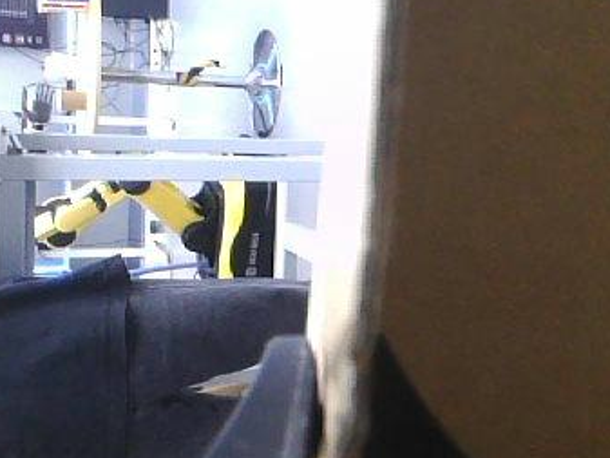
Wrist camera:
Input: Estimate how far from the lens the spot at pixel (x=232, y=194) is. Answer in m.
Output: 2.93 m.
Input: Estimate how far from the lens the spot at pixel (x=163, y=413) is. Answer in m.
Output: 1.30 m.
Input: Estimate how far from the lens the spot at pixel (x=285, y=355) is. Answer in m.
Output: 0.11 m.
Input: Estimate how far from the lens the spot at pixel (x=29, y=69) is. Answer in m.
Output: 4.63 m.
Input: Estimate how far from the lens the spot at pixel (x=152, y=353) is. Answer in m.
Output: 1.30 m.
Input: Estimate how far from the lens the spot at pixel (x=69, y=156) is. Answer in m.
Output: 1.63 m.
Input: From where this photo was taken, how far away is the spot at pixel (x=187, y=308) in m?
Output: 1.34 m.
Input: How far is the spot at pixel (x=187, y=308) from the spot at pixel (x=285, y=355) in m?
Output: 1.25 m.
